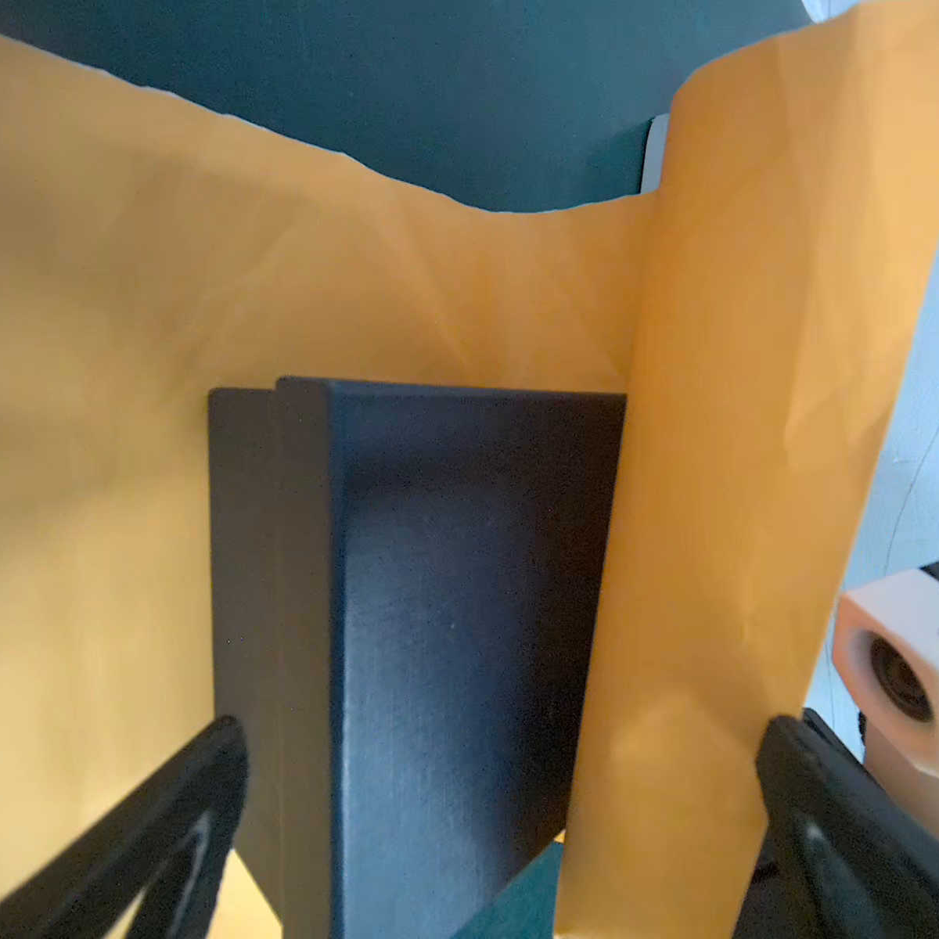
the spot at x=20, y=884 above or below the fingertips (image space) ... below
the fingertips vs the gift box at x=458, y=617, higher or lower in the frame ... lower
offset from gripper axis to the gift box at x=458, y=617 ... 1 centimeter left and 1 centimeter up
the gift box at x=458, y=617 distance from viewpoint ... 11 centimeters
